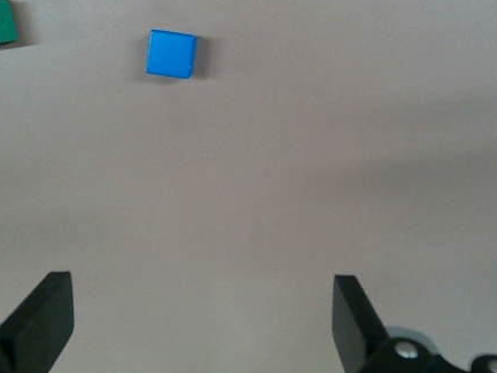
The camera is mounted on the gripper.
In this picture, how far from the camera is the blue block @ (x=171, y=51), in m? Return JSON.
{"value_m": 0.498}
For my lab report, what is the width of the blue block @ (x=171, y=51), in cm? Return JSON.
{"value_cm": 5.2}
